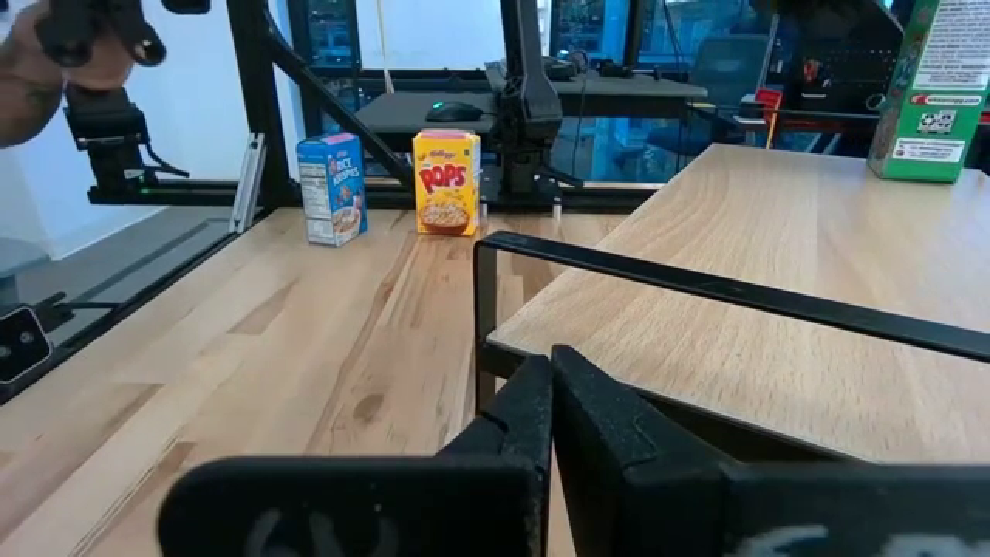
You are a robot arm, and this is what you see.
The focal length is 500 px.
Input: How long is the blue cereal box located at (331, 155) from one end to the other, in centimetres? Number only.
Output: 13.0
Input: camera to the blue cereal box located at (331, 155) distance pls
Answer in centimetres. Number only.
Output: 57.0
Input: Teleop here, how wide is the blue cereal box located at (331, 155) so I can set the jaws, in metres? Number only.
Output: 0.073
